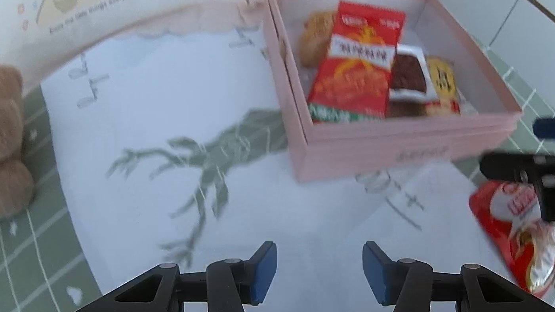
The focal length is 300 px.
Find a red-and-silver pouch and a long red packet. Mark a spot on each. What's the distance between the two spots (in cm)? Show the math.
Red-and-silver pouch: at (527, 243), depth ≈ 19.7 cm
Long red packet: at (356, 73), depth ≈ 21.9 cm
Offset in the image plane ≈ 19.8 cm
Depth offset = 21.9 − 19.7 = 2.2 cm
Distance = √(offset in the image plane² + depth offset²) = √(19.8² + 2.2²) = 19.9 cm
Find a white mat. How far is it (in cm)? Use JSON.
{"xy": [130, 160], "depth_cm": 21.1}
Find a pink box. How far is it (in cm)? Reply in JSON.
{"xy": [400, 148], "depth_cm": 20.5}
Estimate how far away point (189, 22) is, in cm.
28.7
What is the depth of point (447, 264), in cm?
20.8
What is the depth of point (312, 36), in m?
0.251
